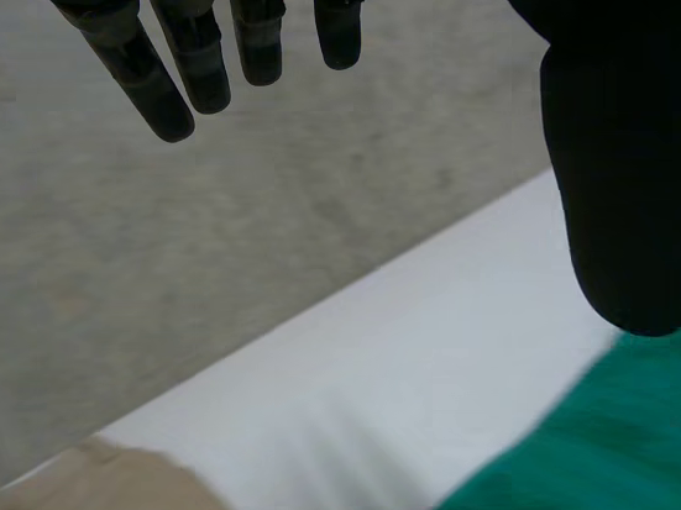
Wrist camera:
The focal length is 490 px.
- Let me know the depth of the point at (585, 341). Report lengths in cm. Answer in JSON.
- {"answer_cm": 33}
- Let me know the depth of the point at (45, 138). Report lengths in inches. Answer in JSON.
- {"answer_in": 21}
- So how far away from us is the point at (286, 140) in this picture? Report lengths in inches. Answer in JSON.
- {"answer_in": 25}
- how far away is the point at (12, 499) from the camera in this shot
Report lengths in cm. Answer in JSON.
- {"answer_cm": 41}
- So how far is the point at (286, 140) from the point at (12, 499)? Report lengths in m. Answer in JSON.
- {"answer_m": 0.47}
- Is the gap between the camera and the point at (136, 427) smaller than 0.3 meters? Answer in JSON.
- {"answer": false}
